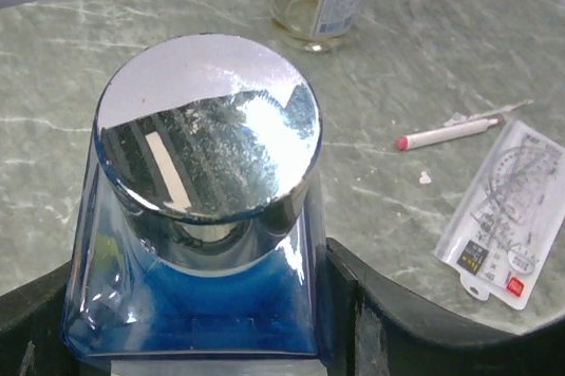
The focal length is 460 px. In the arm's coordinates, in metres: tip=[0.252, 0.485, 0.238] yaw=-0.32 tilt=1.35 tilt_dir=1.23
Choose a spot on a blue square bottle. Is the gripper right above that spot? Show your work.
Blue square bottle: at (202, 204)
Where the gripper would land: (222, 248)
Offset right in the image ≈ -0.005 m
Offset up in the image ≈ -0.021 m (measured in the arm's xy plane; from this camera angle, the point appears above the landing spot)
Image right, in the arm's axes = (cos(yaw), sin(yaw)) = (cos(-0.32), sin(-0.32)) = (0.949, -0.315)
Image up, in the arm's axes = (-sin(yaw), cos(yaw)) = (0.315, 0.949)
Move = offset right · image right + offset up · image up = -0.005 · (0.949, -0.315) + (-0.021) · (0.315, 0.949) = (-0.011, -0.018) m
Goal = tip + move = (0.252, 0.485) + (-0.011, -0.018) = (0.241, 0.467) m
Distance to move = √((-0.011)² + (-0.018)²) = 0.021 m
Lined up (within 0.02 m)? 0.021 ≥ 0.02, so no
